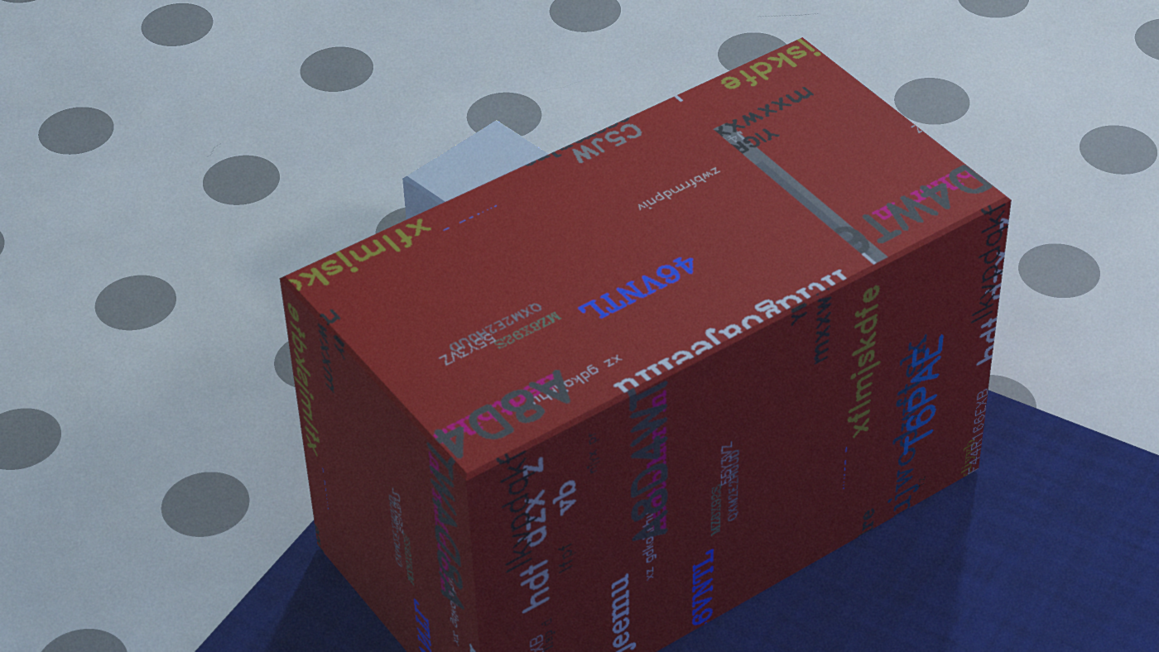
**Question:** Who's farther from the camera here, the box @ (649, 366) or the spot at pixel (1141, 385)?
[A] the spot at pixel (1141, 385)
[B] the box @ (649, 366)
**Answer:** [A]

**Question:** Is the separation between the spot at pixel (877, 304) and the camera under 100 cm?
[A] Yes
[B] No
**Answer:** [A]

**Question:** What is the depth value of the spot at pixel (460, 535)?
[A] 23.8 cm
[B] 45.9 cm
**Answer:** [B]

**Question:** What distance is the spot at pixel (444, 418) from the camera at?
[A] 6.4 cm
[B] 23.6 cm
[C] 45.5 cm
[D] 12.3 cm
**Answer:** [C]

